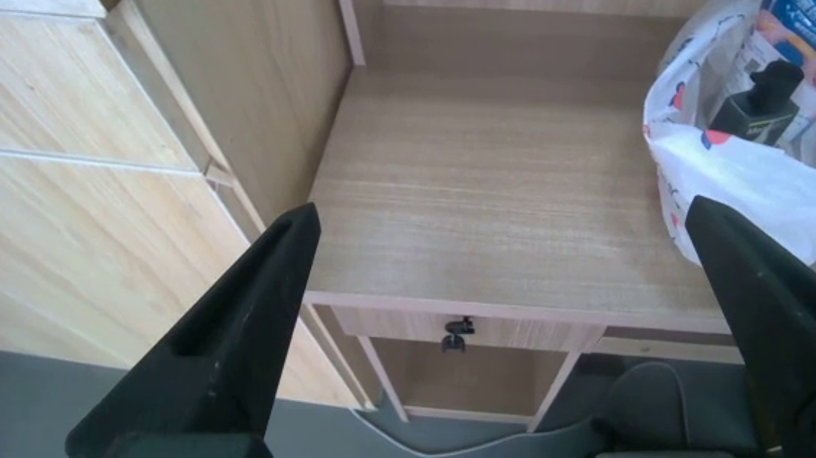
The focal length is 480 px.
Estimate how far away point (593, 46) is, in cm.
63.1
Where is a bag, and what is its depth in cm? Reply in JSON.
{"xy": [810, 198], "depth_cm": 36.7}
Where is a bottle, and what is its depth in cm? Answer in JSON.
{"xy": [756, 114], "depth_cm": 42.2}
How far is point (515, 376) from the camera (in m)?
0.97
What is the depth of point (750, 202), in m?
0.38
